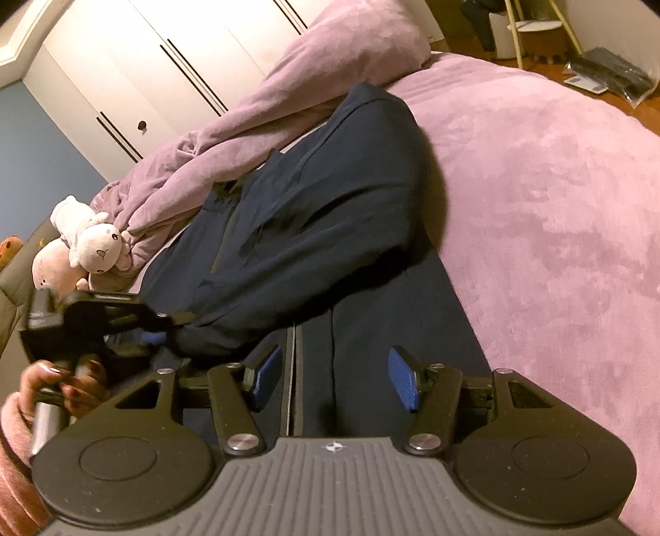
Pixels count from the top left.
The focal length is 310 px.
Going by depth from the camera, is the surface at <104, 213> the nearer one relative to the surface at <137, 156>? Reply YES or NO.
YES.
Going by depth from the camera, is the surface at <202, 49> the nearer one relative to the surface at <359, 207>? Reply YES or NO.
NO.
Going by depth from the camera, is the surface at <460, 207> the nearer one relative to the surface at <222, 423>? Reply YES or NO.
NO.
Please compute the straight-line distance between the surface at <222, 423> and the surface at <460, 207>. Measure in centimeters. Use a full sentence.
A string stretched from the surface at <222, 423> to the surface at <460, 207> would measure 23.8 cm.
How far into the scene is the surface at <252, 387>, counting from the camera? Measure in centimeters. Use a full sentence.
The surface at <252, 387> sits 8.9 cm from the camera.
